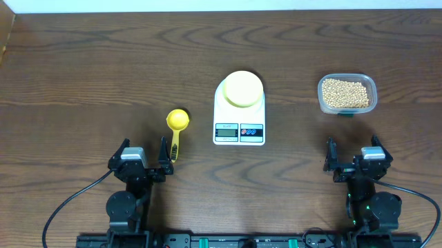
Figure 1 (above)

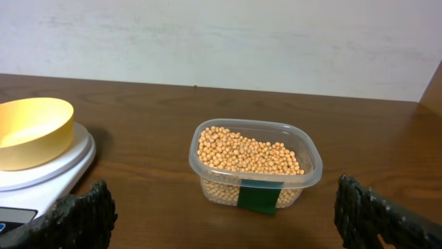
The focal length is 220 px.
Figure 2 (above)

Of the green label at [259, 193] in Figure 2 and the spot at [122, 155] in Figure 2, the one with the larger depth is the spot at [122, 155] in Figure 2.
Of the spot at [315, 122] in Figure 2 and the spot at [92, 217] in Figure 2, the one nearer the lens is the spot at [92, 217] in Figure 2.
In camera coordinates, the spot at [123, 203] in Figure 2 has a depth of 281mm.
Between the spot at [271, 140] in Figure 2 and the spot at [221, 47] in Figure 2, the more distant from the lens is the spot at [221, 47] in Figure 2.
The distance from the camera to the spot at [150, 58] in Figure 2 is 573mm.
